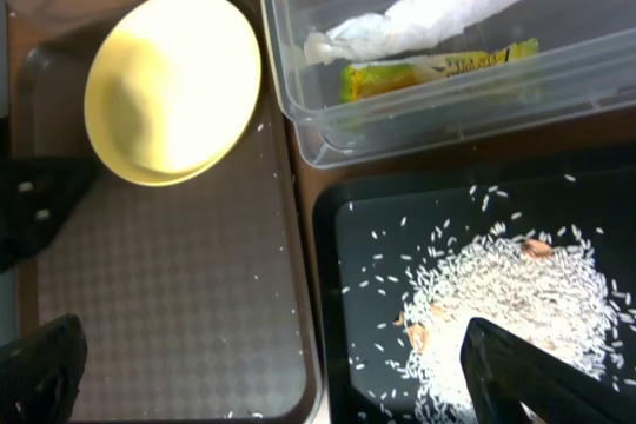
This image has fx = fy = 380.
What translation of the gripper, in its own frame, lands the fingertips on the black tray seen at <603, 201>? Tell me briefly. You'd move 216 mm right, 26 mm down and 155 mm forward.
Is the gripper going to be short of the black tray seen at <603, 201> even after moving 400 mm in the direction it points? No.
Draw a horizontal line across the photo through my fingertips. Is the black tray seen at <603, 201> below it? No.
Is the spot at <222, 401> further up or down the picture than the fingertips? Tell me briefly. In the picture, the spot at <222, 401> appears further down.
